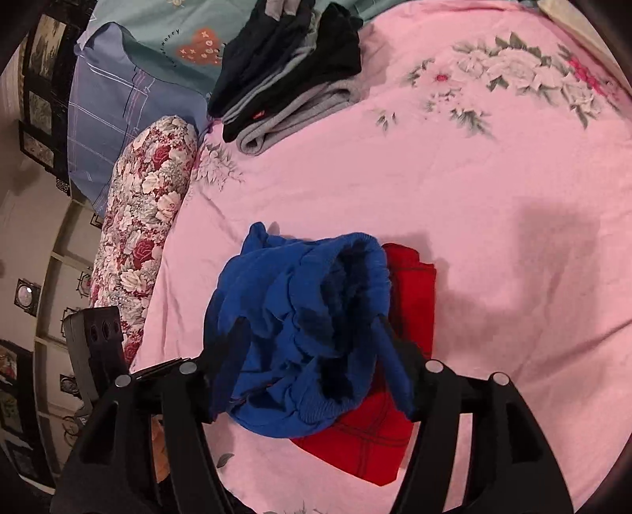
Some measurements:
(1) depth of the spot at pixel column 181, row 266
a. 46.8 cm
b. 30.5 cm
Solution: a
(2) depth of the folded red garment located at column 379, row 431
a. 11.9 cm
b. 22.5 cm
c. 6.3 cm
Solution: a
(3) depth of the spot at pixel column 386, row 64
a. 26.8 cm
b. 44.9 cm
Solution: a
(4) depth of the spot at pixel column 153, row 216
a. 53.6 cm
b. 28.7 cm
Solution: a
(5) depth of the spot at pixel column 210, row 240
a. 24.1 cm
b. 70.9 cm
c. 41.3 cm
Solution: c
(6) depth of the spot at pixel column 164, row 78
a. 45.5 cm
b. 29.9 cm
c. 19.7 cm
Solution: a
